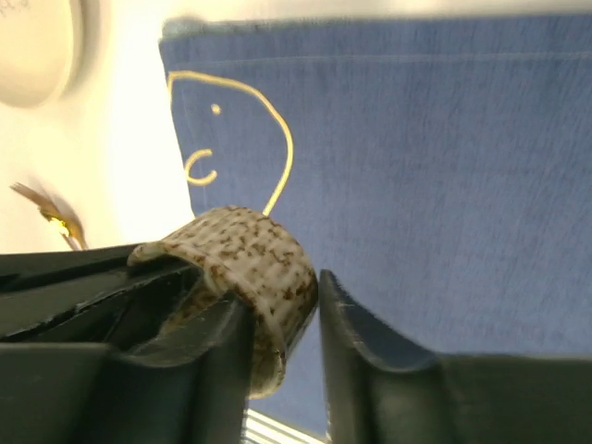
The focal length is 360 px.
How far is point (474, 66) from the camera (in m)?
0.20
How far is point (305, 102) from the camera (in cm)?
25.2
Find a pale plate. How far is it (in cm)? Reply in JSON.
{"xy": [32, 47], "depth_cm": 32.8}
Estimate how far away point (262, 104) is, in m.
0.27
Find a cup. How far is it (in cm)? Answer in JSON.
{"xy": [251, 251], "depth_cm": 12.3}
